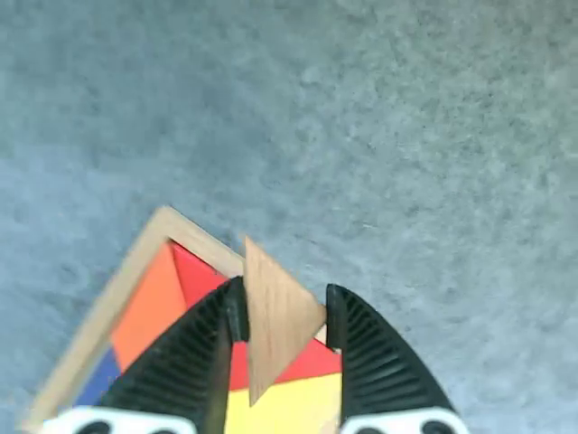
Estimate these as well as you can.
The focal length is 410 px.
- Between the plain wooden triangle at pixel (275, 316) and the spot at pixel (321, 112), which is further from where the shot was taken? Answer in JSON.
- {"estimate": "spot at pixel (321, 112)"}
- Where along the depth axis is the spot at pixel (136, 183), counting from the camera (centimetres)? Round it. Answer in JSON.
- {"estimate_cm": 18}
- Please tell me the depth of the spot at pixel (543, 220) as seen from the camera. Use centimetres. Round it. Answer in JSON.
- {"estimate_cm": 19}
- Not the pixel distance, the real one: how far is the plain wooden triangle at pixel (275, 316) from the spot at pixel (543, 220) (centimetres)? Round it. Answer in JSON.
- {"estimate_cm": 14}
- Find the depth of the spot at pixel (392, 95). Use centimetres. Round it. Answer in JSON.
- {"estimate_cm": 18}
